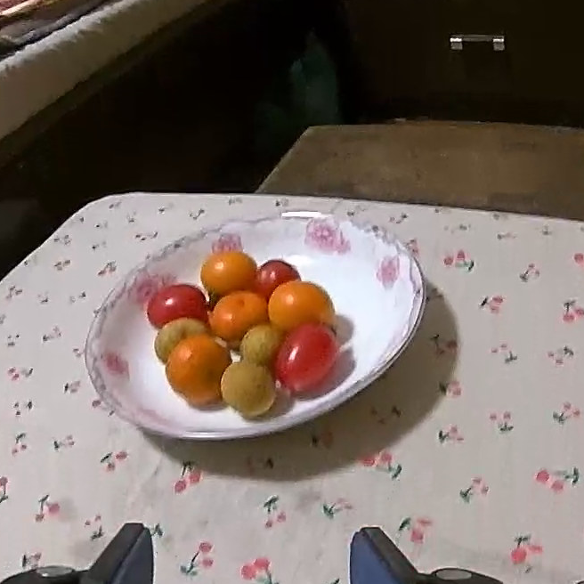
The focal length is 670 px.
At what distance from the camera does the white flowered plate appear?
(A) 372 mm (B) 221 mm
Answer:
A
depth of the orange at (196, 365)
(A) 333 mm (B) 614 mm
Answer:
A
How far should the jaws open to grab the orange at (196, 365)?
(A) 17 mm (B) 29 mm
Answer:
B
